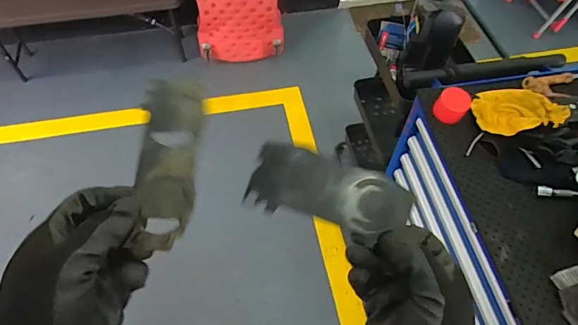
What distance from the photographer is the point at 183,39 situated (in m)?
2.59

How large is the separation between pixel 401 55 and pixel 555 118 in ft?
2.00

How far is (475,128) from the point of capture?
90.4 cm

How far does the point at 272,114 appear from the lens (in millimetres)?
2245

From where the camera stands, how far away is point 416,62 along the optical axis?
124.9cm

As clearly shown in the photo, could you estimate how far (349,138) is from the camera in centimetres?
198.5

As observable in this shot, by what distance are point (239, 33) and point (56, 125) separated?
43.58 inches

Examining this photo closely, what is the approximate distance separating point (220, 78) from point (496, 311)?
214.3cm

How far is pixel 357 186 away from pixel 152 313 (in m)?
1.49

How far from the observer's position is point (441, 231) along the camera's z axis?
980mm

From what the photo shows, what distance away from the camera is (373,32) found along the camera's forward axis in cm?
145.0

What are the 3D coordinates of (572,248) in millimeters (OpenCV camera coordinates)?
(514, 157, 754)

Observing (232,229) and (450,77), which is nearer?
(450,77)

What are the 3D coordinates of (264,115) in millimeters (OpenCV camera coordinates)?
(-131, -256, 2234)

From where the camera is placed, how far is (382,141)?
66.55 inches

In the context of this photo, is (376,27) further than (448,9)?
Yes

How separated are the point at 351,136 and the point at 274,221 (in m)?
0.59

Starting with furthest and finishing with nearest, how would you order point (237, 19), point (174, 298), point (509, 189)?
point (237, 19) > point (174, 298) > point (509, 189)

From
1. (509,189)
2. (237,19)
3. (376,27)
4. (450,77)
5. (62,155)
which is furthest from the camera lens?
(237,19)

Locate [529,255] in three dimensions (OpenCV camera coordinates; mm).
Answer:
(440, 171, 760)

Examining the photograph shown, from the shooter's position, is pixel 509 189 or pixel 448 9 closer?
pixel 509 189

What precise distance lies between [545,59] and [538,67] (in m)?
0.06

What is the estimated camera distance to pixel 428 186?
1005 mm
